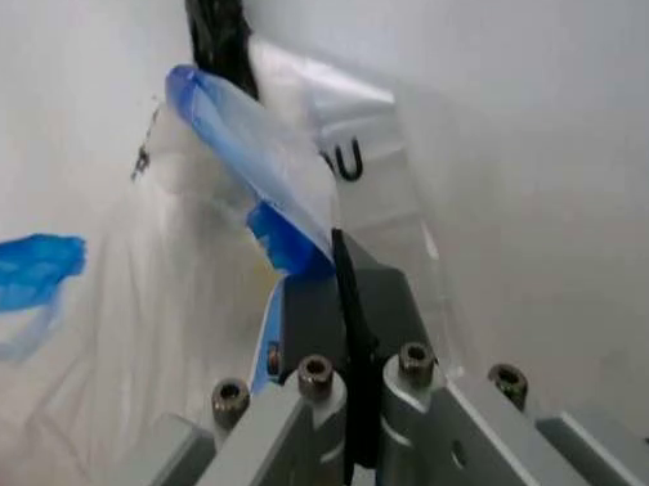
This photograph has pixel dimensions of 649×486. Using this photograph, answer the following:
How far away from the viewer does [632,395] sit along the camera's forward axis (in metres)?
0.52

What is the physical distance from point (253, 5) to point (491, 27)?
9.16 inches

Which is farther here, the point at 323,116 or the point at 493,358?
the point at 493,358

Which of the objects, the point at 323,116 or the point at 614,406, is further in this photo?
the point at 614,406

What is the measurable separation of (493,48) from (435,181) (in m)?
0.11

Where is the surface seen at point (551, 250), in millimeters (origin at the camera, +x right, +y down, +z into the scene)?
(247, 6, 476)

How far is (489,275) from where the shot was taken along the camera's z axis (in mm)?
495

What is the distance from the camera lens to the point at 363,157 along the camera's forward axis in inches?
16.18

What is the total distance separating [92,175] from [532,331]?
22.15 inches

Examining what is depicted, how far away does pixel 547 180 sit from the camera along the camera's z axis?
1.483ft

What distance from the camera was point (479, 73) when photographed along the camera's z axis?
42.5 cm

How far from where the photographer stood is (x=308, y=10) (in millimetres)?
422

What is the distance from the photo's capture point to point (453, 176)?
0.46 meters

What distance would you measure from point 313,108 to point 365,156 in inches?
2.44

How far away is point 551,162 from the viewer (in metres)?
0.45

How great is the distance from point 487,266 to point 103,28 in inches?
18.81

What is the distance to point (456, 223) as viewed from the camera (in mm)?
479

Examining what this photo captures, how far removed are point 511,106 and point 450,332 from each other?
18.3 cm

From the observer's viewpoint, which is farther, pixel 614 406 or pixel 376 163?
pixel 614 406

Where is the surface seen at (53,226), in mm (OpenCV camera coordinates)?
(-378, -17, 550)

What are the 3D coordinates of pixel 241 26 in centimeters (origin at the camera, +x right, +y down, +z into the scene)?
(-8.2, -15.9, 40.6)
